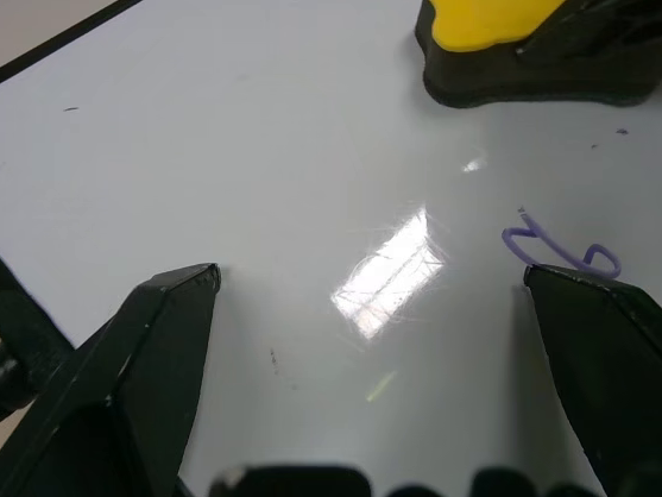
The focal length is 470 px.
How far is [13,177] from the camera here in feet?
0.390

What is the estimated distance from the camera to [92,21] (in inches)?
5.66

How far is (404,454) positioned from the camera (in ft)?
0.305

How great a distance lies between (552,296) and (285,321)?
56 mm

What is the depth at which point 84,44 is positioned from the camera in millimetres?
139

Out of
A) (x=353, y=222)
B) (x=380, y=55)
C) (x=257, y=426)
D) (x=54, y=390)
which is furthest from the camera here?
(x=380, y=55)

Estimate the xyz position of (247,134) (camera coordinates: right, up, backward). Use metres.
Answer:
(-0.023, 0.031, -0.127)

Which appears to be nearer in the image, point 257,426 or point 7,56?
point 257,426

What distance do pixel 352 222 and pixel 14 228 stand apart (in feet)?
0.271

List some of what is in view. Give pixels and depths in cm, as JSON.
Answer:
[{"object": "drawing", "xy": [558, 249], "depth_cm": 11.5}]

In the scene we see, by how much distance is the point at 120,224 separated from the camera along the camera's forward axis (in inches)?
4.50

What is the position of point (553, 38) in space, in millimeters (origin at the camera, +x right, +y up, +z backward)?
(55, 52, -112)

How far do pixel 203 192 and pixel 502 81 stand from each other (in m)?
0.085

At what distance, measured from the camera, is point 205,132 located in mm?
127

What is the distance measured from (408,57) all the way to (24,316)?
0.407 ft

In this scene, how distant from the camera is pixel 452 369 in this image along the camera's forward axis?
0.101 meters

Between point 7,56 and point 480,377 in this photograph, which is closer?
point 480,377

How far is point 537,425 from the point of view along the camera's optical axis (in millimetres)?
95
